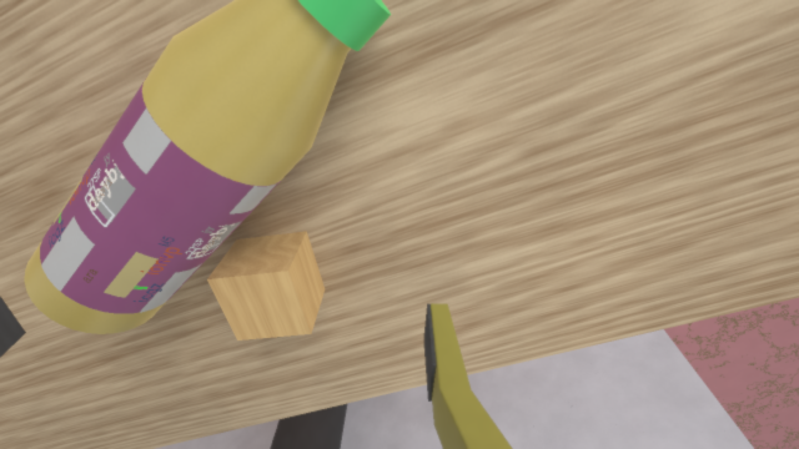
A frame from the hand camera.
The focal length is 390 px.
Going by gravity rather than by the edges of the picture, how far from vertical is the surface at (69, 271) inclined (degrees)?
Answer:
75
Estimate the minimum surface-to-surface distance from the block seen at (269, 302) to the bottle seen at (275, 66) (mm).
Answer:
5
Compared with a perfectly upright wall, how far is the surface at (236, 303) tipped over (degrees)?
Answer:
90
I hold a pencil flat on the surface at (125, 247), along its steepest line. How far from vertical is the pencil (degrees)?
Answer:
83
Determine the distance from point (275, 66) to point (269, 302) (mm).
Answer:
92
